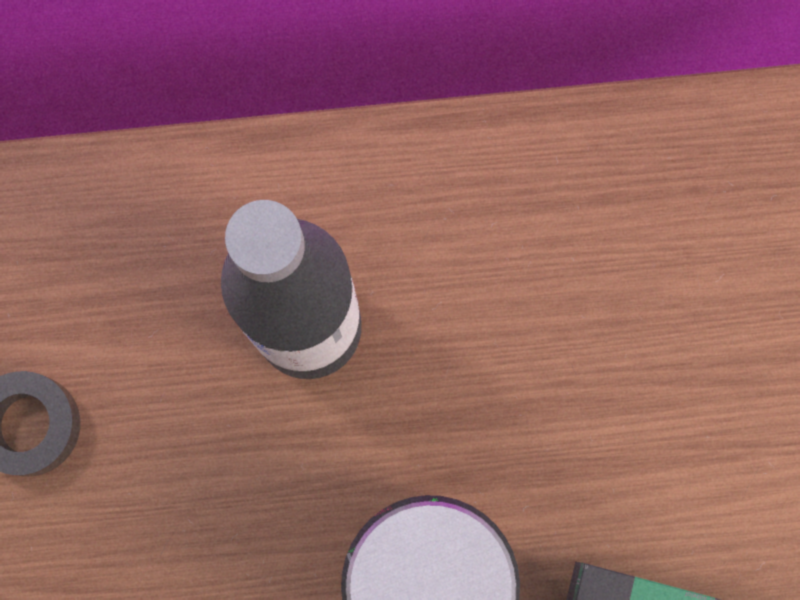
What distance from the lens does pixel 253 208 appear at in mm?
529

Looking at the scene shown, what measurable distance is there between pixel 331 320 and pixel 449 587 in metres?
0.132

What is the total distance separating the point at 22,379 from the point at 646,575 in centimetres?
35.7

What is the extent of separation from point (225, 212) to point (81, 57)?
0.252m

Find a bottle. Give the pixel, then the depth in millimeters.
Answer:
[290,290], 566 millimeters

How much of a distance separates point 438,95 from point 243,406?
0.443m

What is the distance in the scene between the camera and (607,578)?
0.690 m

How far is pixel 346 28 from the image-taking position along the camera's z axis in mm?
942

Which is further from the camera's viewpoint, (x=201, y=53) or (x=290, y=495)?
(x=201, y=53)

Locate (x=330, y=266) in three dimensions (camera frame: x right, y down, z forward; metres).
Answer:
(-0.031, -0.015, 0.597)

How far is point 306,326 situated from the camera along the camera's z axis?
60.2cm

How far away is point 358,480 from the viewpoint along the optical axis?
739 millimetres

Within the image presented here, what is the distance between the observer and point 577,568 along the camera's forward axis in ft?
2.338

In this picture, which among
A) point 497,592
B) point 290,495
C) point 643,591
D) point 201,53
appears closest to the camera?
point 497,592

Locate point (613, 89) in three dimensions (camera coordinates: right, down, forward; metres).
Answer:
(0.124, -0.122, 0.776)

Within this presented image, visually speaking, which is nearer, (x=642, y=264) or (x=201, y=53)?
(x=642, y=264)

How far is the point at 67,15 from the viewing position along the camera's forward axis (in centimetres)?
87.3

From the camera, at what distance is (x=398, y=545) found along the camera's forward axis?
606 mm
